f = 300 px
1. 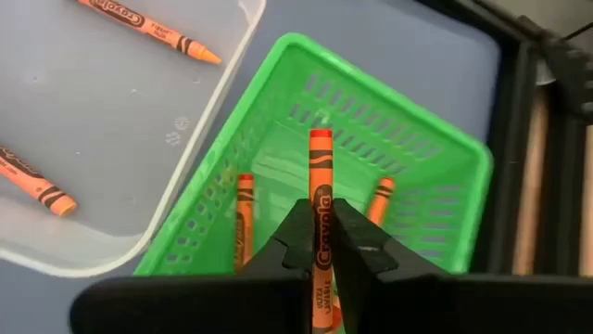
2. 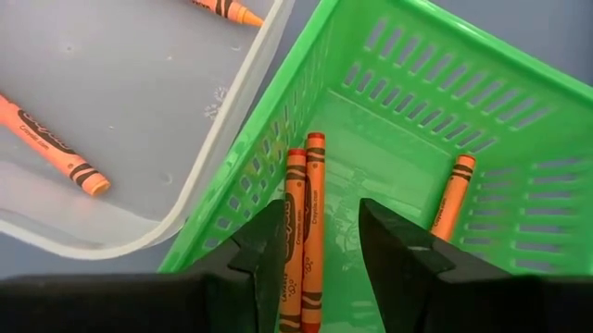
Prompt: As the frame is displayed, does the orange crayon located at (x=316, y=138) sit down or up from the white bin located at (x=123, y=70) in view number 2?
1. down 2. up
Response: 1. down

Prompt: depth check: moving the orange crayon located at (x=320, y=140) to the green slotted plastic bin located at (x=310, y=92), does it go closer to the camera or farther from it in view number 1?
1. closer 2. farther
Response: 2. farther

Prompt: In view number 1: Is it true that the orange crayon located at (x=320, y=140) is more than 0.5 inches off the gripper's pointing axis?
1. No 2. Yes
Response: 2. Yes

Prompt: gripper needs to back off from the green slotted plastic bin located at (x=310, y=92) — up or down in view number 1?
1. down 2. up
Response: 1. down

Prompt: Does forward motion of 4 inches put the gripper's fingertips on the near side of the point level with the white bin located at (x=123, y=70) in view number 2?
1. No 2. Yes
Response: 1. No

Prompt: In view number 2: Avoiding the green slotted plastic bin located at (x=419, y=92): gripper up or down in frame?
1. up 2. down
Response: 2. down

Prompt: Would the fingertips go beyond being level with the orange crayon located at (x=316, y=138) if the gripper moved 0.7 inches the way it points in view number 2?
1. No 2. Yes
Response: 1. No

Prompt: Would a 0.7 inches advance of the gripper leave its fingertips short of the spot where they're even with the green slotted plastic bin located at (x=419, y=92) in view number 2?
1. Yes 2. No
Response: 1. Yes

